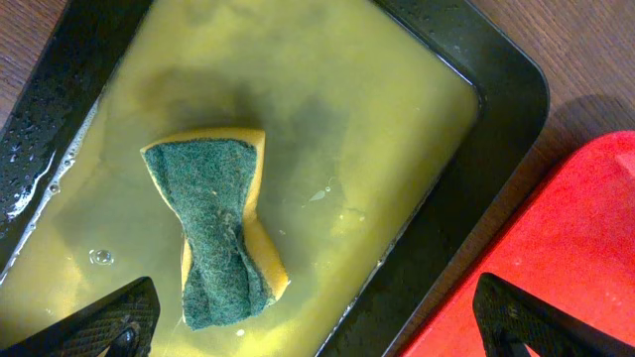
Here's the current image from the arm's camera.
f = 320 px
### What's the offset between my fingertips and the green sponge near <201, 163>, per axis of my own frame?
5.0 cm left, then 1.7 cm up, then 5.7 cm forward

